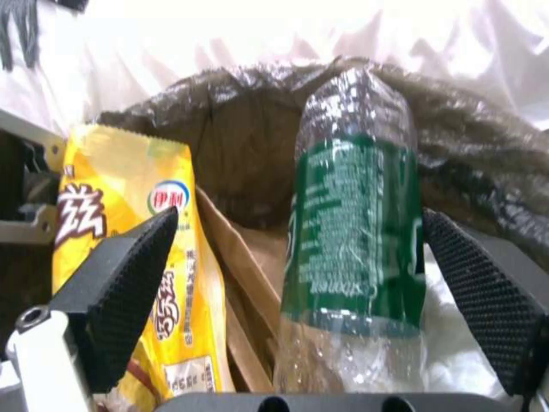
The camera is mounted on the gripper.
The distance between the lens and pixel (504, 102) is 15.5 inches.
